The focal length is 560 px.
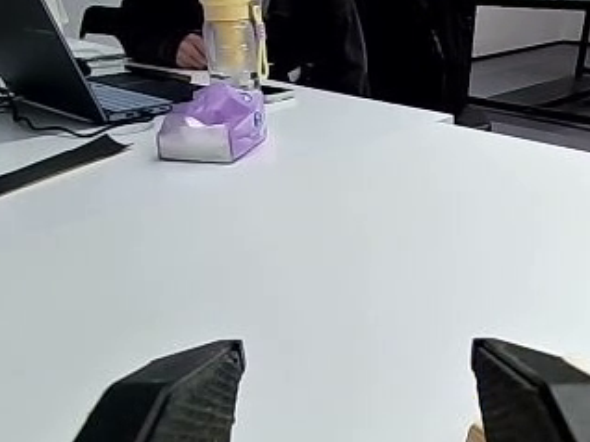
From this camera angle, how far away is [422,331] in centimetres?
34.6

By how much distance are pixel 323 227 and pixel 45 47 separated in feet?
1.75

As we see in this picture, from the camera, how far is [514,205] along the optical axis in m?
0.53

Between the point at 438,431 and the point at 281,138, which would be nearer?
the point at 438,431

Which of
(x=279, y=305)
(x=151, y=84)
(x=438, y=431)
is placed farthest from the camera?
(x=151, y=84)

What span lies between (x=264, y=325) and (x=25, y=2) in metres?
0.63

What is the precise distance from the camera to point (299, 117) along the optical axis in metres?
0.86

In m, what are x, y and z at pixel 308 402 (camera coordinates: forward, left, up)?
(0.289, -0.007, -0.096)

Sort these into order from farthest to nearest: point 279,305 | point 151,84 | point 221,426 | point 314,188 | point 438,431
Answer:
point 151,84 > point 314,188 > point 279,305 > point 438,431 > point 221,426

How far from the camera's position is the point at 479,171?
61.2cm

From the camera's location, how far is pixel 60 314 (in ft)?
1.26

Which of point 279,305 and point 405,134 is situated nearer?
point 279,305

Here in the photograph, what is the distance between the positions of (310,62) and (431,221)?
805mm

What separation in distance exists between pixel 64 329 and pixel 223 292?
4.14 inches

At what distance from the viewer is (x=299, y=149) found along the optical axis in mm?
712

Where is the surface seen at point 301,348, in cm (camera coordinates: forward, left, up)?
(33.5, -0.4, -7.7)

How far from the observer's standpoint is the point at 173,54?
3.991 feet

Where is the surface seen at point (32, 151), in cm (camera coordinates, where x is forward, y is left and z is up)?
(73.7, 31.6, 7.9)

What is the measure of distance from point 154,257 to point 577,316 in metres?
0.32

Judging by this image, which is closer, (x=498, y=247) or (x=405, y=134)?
(x=498, y=247)

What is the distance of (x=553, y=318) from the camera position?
35.1 centimetres

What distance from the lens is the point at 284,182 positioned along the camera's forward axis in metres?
0.61

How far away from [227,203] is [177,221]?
59 mm
